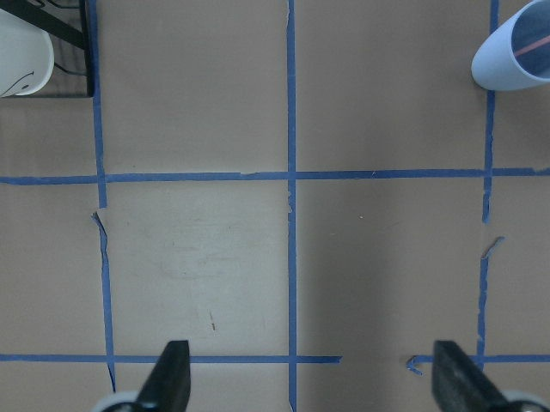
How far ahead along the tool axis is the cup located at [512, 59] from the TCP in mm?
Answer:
about 242 mm
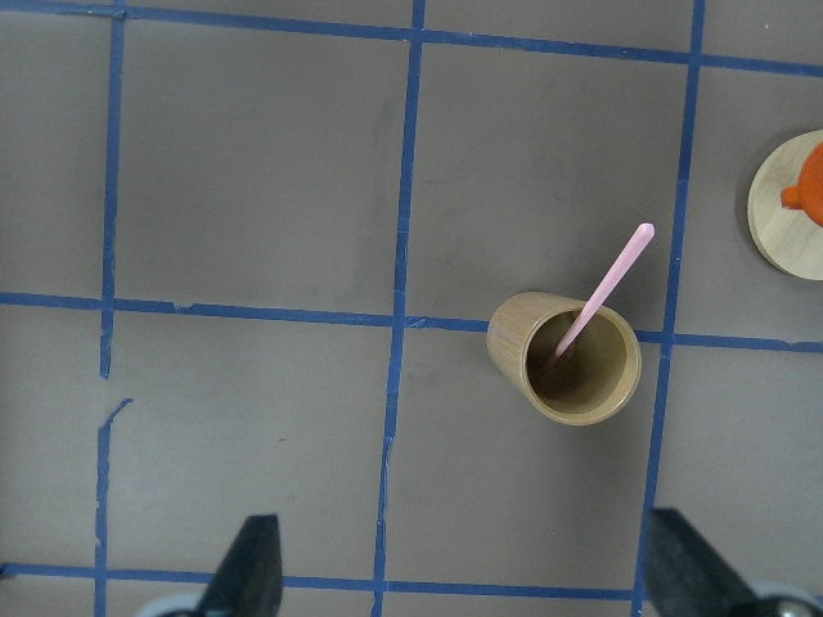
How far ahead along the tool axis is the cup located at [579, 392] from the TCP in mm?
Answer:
about 289 mm
